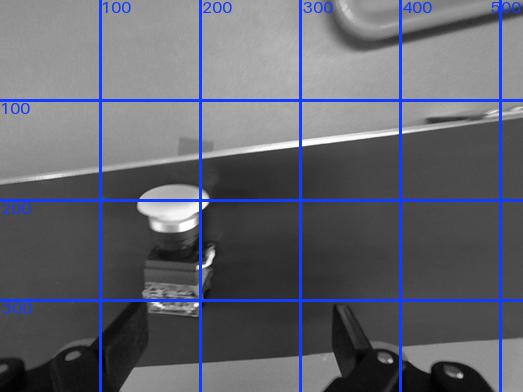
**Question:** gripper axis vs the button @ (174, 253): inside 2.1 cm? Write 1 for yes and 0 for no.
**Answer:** 0

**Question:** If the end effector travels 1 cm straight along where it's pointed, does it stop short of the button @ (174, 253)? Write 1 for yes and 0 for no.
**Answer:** 1

